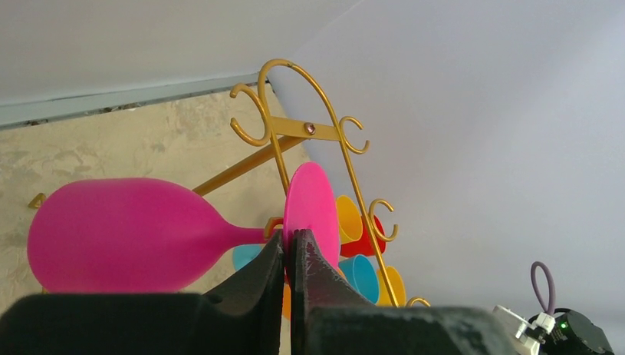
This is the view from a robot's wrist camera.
Question: Please tell me the depth of the point at (308,264) as seen from the camera. Report lengths in m. Answer in JSON.
Answer: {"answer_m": 0.10}

Question: The point at (506,260) nearer to the lens than the point at (161,164)? Answer in JSON.
Answer: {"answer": false}

Question: How far does the point at (495,286) lie from the point of view of this shot? Report lengths in m. Answer in JSON.
Answer: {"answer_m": 0.83}

